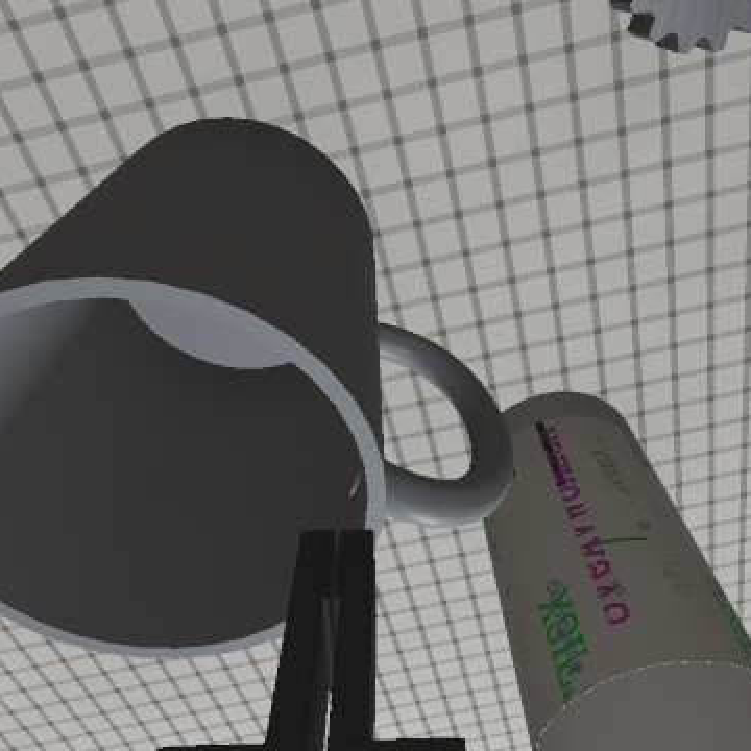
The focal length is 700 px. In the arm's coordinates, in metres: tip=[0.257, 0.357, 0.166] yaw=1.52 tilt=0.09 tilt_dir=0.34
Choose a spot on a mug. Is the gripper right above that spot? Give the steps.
Mug: at (165, 414)
Spot straight below the gripper: (349, 306)
Offset right in the image ≈ -0.050 m
Offset up in the image ≈ -0.015 m
Image right, in the arm's axes = (cos(yaw), sin(yaw)) = (cos(1.52), sin(1.52)) = (0.051, 0.999)
Image up, in the arm's axes = (-sin(yaw), cos(yaw)) = (-0.999, 0.051)
Move = offset right × image right + offset up × image up = -0.050 × (0.051, 0.999) + (-0.015) × (-0.999, 0.051) = (0.012, -0.051) m
Goal = tip + move = (0.257, 0.357) + (0.012, -0.051) = (0.269, 0.306) m
Distance to move = √(0.012² + (-0.051)²) = 0.052 m
Lined up (within 0.02 m)? 0.052 ≥ 0.02, so no
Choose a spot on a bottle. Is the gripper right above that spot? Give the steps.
Bottle: at (618, 599)
Spot straight below the gripper: (349, 306)
Offset right in the image ≈ 0.061 m
Offset up in the image ≈ -0.037 m
Image right, in the arm's axes = (cos(yaw), sin(yaw)) = (cos(1.52), sin(1.52)) = (0.051, 0.999)
Image up, in the arm's axes = (-sin(yaw), cos(yaw)) = (-0.999, 0.051)
Move = offset right × image right + offset up × image up = 0.061 × (0.051, 0.999) + (-0.037) × (-0.999, 0.051) = (0.040, 0.059) m
Goal = tip + move = (0.257, 0.357) + (0.040, 0.059) = (0.297, 0.416) m
Distance to move = √(0.040² + 0.059²) = 0.071 m
Lined up (within 0.02 m)? 0.071 ≥ 0.02, so no
